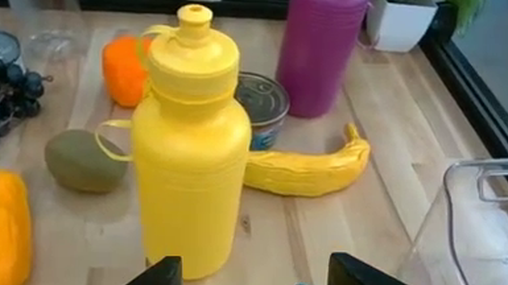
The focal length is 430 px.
Q1. Compared to the banana, which way vertically is the yellow bottle in the image, down or up?
A1. up

Q2. Is the green fruit at (86, 170) within 600 mm of the gripper's fingertips by straight-line distance? Return a boolean.
A2. True

Q3. in this photo, which way does the green fruit at (86, 170) have to slide to end up at the banana: right or left?
A3. right

Q4. Left or right: which way does the green fruit at (86, 170) travel to reach the yellow bottle in this shot?
A4. right

Q5. Depth from the camera, the green fruit at (86, 170) as reference: is the yellow bottle closer or farther?
A5. closer

Q6. Measured from the camera, is the yellow bottle farther or closer than the banana?
A6. closer

